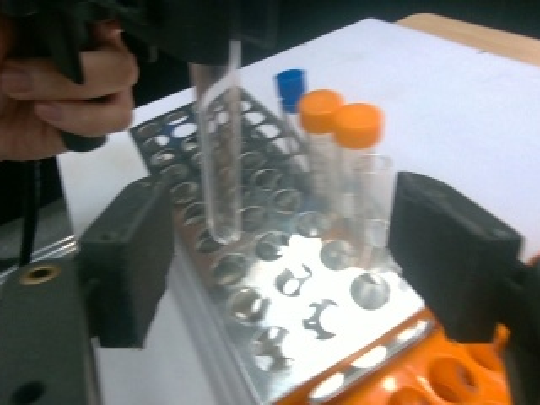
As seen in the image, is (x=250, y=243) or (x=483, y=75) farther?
(x=483, y=75)

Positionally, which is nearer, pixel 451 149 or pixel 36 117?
pixel 36 117

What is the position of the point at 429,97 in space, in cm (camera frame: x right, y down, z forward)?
(16.7, -11.1, 39.1)

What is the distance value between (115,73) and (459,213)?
0.15 meters

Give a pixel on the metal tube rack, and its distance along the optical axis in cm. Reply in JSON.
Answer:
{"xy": [279, 279], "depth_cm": 16.8}

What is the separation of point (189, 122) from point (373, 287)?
0.19 m

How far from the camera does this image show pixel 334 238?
18.0 centimetres

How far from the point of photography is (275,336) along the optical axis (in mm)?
149

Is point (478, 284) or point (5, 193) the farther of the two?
point (5, 193)

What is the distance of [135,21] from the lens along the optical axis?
0.330 feet

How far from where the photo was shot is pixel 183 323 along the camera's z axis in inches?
9.45

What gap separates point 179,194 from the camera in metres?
0.22

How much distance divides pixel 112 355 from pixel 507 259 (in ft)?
0.77

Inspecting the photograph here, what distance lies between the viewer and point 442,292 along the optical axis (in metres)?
0.08

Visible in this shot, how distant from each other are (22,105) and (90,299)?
0.17 metres

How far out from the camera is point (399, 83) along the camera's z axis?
419mm

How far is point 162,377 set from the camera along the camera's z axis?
8.52 inches

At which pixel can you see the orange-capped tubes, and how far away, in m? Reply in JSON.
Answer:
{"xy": [338, 127], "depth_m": 0.157}

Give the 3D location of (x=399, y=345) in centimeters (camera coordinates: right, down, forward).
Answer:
(5.6, 6.2, 16.1)
